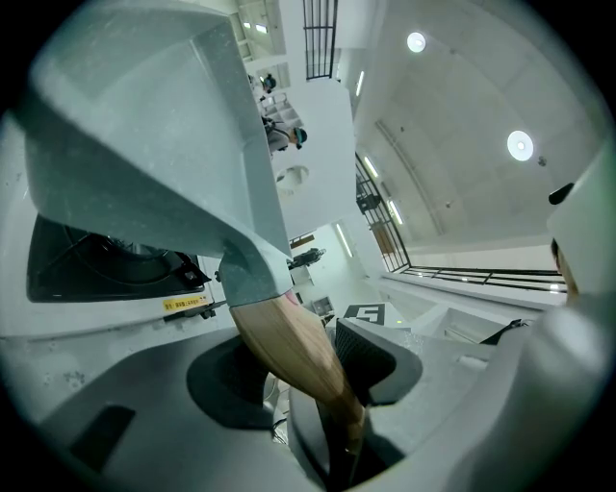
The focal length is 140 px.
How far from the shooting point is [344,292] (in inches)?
199.80

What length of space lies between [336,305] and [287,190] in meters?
4.28

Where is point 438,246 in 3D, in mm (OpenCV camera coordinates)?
(4707, -14, 4234)

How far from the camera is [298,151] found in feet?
8.33

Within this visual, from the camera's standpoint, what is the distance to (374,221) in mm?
4223

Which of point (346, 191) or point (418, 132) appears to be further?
point (418, 132)

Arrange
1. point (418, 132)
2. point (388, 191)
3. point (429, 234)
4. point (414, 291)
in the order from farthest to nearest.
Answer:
point (388, 191) → point (429, 234) → point (418, 132) → point (414, 291)

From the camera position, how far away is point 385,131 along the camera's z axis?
4.75 m

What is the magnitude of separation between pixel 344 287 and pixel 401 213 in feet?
14.93

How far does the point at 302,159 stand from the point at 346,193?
41.62 inches

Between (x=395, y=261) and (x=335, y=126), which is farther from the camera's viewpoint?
(x=395, y=261)

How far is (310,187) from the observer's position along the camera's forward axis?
257.2 cm

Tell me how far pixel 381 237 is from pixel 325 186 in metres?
2.59

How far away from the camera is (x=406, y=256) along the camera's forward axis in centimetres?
398.7

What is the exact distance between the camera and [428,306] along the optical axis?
74.13 inches

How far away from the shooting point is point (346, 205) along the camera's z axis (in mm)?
2609

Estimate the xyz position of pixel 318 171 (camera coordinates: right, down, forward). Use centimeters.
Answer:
(18.5, -143.1, 256.4)
